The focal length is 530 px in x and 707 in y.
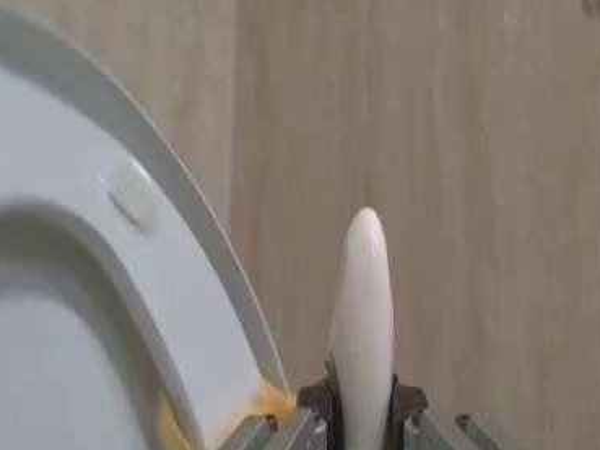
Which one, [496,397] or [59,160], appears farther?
[496,397]

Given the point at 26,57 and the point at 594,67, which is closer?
the point at 26,57

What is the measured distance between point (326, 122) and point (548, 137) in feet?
1.07

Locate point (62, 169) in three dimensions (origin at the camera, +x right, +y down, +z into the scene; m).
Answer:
(-0.139, -0.024, 0.322)

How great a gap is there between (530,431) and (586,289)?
0.480ft

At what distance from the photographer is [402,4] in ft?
2.51

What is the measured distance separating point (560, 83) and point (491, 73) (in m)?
0.09

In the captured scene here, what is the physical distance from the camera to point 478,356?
0.67 meters

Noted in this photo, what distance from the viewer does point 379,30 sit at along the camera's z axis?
783 mm

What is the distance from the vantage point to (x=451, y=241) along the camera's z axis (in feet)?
2.30

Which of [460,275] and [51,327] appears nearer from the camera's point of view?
[51,327]

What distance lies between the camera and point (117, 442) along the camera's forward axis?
1.173 ft

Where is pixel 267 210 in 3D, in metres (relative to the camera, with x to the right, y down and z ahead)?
(-0.052, -0.018, 0.869)

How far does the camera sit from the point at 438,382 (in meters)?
0.69

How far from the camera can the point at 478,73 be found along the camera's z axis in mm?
697

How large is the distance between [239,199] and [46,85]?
56.6 centimetres

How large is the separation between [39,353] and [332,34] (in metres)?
0.61

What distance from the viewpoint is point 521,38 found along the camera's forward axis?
67.1 centimetres

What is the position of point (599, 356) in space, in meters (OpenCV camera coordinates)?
(0.350, 0.116, 0.589)

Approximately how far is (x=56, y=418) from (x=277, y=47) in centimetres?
64.1

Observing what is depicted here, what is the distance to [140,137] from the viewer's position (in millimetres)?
372
